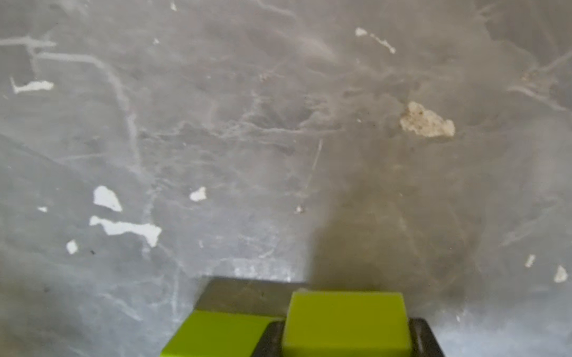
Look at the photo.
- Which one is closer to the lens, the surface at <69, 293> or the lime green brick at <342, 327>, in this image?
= lime green brick at <342, 327>
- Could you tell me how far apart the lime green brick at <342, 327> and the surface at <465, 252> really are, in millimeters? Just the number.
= 46
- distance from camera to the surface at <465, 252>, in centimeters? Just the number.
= 10.5
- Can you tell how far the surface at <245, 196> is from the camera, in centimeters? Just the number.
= 11.7
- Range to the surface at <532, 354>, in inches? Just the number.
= 4.2
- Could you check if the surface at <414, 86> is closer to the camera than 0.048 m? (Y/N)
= N
